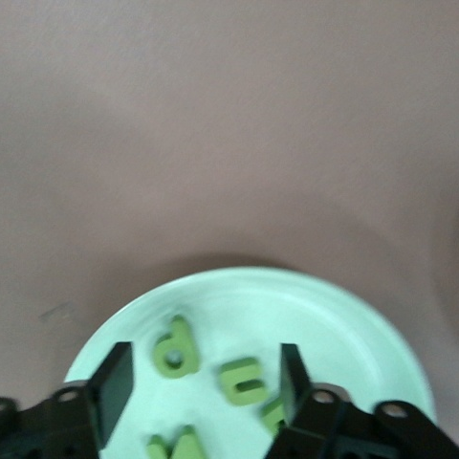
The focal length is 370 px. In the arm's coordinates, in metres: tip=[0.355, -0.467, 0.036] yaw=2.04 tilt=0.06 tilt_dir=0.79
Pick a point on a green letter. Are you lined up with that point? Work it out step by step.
Green letter: at (175, 353)
Where the gripper would land: (208, 341)
Error right in the image ≈ -0.017 m
Error up in the image ≈ -0.006 m
Image right, in the arm's axes = (cos(yaw), sin(yaw)) = (cos(2.04), sin(2.04)) = (-0.452, 0.892)
Image up, in the arm's axes = (-sin(yaw), cos(yaw)) = (-0.892, -0.452)
Move = error right × image right + error up × image up = -0.017 × (-0.452, 0.892) + (-0.006) × (-0.892, -0.452) = (0.013, -0.012) m
Target = tip + move = (0.355, -0.467) + (0.013, -0.012) = (0.368, -0.479) m
Length of the move = √(0.013² + (-0.012)²) = 0.018 m
Lined up (within 0.02 m)? 0.018 < 0.02, so yes
